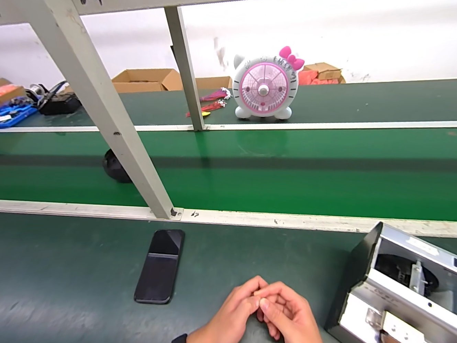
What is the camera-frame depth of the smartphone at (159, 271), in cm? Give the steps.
Opposite edges: (167, 229), (151, 303)
Actual size parallel to the image plane ≈ 18.0 cm
Apparent size = √((167 − 151)² + (303 − 229)²) = 76 px
Focal length ≈ 190 px
Depth = focal length × actual size ÷ apparent size = 190 × 18.0 ÷ 76 = 45.0 cm
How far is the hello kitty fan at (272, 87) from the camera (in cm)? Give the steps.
Opposite edges: (285, 46), (284, 119)
Actual size parallel to the image plane ≈ 30.2 cm
Apparent size = √((285 − 284)² + (119 − 46)²) = 73 px
Depth = focal length × actual size ÷ apparent size = 190 × 30.2 ÷ 73 = 78.6 cm
